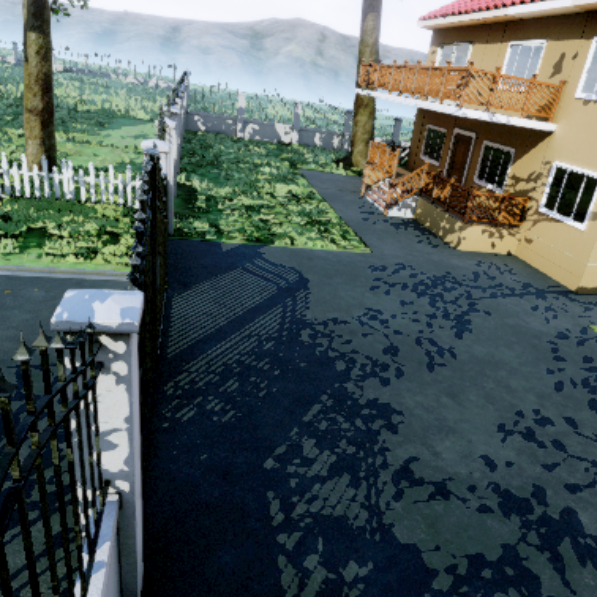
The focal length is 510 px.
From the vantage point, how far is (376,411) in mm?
6696

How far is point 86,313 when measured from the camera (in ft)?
9.57

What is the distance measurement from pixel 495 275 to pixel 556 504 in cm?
845

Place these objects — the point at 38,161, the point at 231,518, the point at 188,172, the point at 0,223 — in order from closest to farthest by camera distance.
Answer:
the point at 231,518, the point at 0,223, the point at 38,161, the point at 188,172

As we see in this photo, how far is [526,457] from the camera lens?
609 centimetres

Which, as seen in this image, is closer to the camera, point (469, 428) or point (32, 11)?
point (469, 428)

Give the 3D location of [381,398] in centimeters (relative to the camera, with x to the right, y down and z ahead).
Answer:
(119, 143, 699)

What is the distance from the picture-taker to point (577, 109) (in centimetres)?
1290

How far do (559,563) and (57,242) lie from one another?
33.9 ft

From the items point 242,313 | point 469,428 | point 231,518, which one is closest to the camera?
point 231,518

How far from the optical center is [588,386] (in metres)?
7.98

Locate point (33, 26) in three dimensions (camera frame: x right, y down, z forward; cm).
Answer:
(-645, -667, 1364)

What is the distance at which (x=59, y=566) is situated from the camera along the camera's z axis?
420cm

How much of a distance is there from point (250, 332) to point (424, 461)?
146 inches

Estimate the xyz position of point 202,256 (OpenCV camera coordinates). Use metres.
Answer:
(-2.06, -0.89, 11.49)

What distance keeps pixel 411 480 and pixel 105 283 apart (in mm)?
6585

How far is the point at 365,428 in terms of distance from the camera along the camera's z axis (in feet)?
20.7

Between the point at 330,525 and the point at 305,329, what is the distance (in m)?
4.27

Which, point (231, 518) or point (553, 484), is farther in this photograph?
point (553, 484)

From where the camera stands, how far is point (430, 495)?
5329 millimetres

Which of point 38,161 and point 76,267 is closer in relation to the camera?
point 76,267

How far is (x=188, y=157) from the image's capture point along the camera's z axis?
883 inches

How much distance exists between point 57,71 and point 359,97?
131 ft
